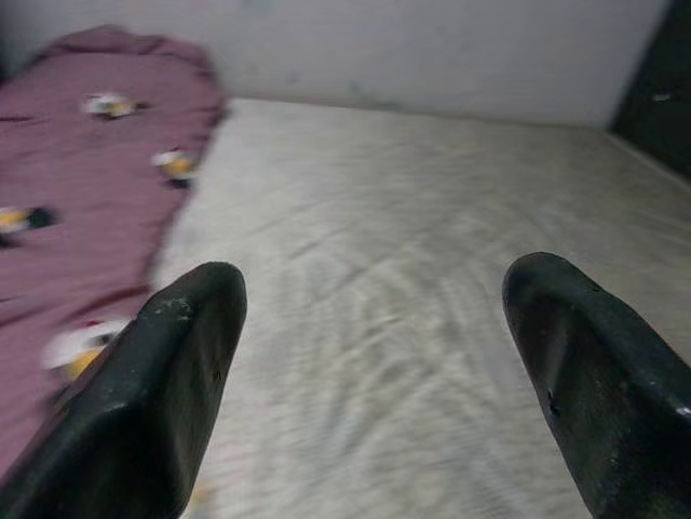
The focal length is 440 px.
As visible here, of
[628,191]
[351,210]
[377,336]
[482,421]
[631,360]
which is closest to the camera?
[631,360]

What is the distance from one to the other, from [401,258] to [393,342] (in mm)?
187

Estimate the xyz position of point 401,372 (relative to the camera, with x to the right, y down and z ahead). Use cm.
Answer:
(6.4, 13.8, 53.5)

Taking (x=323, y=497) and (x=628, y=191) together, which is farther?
(x=628, y=191)

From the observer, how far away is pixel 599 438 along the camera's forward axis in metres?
0.067

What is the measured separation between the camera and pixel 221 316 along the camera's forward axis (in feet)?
0.285

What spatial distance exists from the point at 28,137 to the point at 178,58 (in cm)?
43.5

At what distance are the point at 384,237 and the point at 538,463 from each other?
42.2 cm

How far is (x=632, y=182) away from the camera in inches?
42.75

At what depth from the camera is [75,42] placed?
3.614 ft

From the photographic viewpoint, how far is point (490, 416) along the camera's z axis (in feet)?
1.627

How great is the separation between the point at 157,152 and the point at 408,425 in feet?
2.288

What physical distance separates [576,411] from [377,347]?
1.635 ft

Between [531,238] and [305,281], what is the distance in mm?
448

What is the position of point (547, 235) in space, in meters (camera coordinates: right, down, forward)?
(0.383, -0.046, 0.840)

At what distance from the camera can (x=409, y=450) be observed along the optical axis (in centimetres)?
45.4

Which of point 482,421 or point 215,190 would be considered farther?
point 215,190

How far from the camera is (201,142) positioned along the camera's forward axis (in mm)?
956

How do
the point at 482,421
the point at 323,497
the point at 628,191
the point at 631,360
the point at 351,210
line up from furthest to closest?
1. the point at 628,191
2. the point at 351,210
3. the point at 482,421
4. the point at 323,497
5. the point at 631,360

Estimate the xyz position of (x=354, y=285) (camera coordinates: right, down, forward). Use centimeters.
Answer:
(1.0, 4.0, 65.5)

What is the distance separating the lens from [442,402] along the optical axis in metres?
0.506

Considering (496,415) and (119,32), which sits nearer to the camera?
(496,415)

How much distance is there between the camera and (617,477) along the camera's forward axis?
64mm
